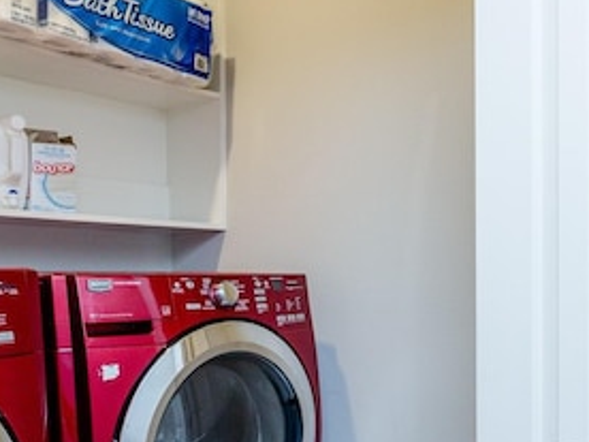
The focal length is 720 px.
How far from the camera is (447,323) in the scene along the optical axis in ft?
5.41

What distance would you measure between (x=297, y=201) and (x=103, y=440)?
2.85 ft

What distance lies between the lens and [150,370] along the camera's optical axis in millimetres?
1407

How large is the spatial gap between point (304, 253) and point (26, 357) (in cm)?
87

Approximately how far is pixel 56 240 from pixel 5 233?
0.13 metres

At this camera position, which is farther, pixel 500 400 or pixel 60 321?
pixel 60 321

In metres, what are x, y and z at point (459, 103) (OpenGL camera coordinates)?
(0.39, 0.27, -1.66)

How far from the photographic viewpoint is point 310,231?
1954 mm

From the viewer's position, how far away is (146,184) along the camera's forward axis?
7.44ft

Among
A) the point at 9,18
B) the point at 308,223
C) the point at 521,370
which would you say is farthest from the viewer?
the point at 308,223

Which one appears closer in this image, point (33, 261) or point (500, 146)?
point (500, 146)

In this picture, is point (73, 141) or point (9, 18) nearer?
point (9, 18)

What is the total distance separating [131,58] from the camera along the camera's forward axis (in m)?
1.88

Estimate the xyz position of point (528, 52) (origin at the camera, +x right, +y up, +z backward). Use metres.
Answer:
(0.37, 0.27, -1.13)

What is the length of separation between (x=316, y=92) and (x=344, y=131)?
0.14 meters

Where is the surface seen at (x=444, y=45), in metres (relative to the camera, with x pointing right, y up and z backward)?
(0.36, 0.41, -1.70)

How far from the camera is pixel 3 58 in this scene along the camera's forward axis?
6.12ft

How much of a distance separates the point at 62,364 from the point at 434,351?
2.66 feet

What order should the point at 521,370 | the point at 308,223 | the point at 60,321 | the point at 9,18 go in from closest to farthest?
the point at 521,370 < the point at 60,321 < the point at 9,18 < the point at 308,223

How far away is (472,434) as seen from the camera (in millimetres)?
1575

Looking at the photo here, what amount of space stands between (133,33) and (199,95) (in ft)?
1.00

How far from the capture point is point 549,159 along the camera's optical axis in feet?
3.61

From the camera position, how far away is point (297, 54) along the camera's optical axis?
201 centimetres
